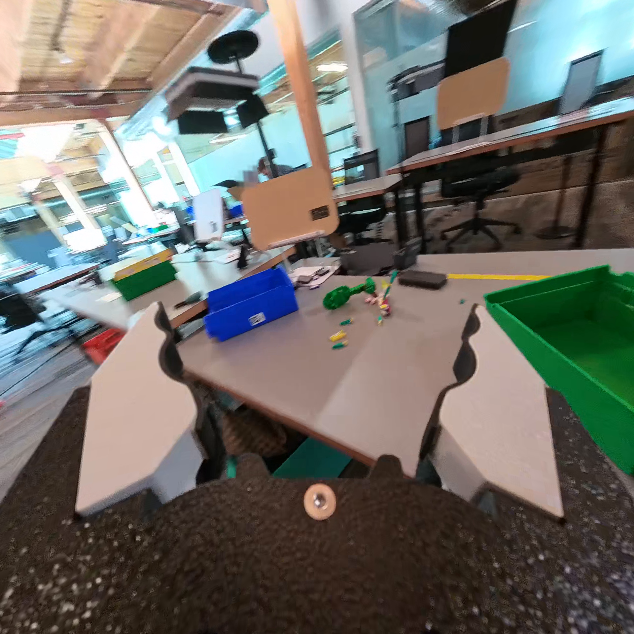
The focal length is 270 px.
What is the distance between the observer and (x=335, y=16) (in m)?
3.307

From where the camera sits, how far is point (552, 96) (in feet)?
8.988

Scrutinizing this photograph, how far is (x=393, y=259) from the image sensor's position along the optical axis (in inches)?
37.84

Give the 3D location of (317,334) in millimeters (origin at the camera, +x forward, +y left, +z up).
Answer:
(713, -1, -48)

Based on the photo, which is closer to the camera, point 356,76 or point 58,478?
point 58,478

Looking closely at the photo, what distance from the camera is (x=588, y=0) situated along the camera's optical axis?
2336 mm

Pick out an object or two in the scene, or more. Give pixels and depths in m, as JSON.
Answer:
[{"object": "green bin", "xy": [566, 337], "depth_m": 0.479}]

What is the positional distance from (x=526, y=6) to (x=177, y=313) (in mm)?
4156

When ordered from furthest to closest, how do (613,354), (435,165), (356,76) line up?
(356,76)
(435,165)
(613,354)

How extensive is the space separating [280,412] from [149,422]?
18.83 inches

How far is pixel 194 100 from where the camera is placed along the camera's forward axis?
857 millimetres

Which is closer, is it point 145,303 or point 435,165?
point 145,303

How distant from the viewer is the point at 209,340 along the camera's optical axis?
84.8cm

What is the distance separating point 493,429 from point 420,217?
252.9 centimetres

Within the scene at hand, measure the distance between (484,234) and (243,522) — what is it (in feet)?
10.430

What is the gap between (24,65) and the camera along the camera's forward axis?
3.914 m

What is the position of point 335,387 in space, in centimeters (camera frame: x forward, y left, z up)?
(53.2, -3.7, -14.1)

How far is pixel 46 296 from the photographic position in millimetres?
2082
